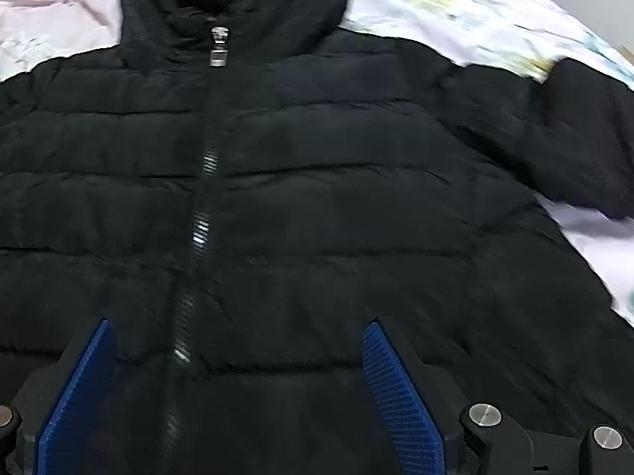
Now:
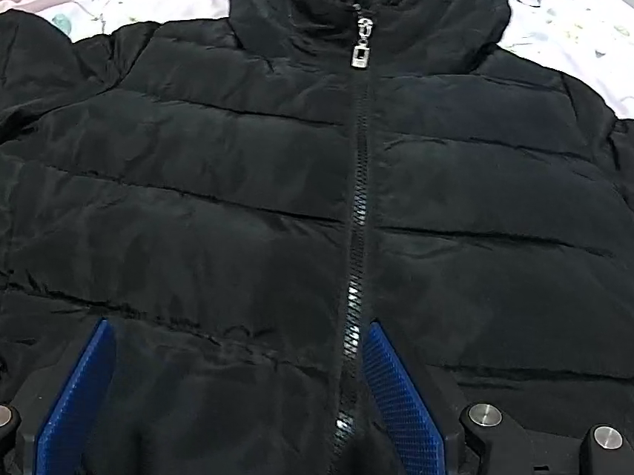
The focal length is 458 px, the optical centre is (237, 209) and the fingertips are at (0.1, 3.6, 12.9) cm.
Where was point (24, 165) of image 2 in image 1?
out of view
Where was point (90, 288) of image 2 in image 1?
[23, 241]
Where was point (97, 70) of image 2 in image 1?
[20, 99]
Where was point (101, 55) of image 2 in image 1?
[22, 88]
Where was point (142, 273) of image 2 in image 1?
[57, 226]
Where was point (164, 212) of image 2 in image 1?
[72, 187]
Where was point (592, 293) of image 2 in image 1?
[402, 196]
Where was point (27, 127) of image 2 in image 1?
out of view
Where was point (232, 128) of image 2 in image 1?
[118, 125]
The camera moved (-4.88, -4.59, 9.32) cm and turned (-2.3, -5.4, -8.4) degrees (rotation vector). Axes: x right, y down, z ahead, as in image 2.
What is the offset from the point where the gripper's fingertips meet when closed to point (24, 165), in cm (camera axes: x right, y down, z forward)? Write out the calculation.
Match in image 1: out of view, so can't triangulate
Depth ≈ 24.7 cm
Right of the camera ≈ -12.5 cm
Down from the camera ≈ -2.6 cm
Offset = (right, down, depth) − fingertips = (-12.5, -2.6, 24.7) − (0.1, 3.6, 12.9) = (-12.6, -6.2, 11.8) cm
Between the fingers? no
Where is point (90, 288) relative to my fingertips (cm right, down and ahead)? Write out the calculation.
Match in image 1: (23, 241)
Lens distortion: noticeable, but triangulation still works here
Without the rotation = (23, 241) rotated by (2.3, 5.4, 8.4) degrees = (73, 194)
Parallax in y = 194 − 288 = -94 px
Pixels from centre = 194 − 209 = -15 px
Depth = (focal length × move down − pixels from centre × move ahead) ÷ parallax = (458 × (-4.59) − (-15) × 9.32) ÷ (-94) = (-2102.22 − (-139.8)) ÷ (-94) = -1962.42 ÷ (-94) = 20.9 cm
Right of the camera ≈ -7.1 cm
Down from the camera ≈ 3.8 cm
Offset = (right, down, depth) − fingertips = (-7.1, 3.8, 20.9) − (0.1, 3.6, 12.9) = (-7.2, 0.2, 8.0) cm
Between the fingers? no
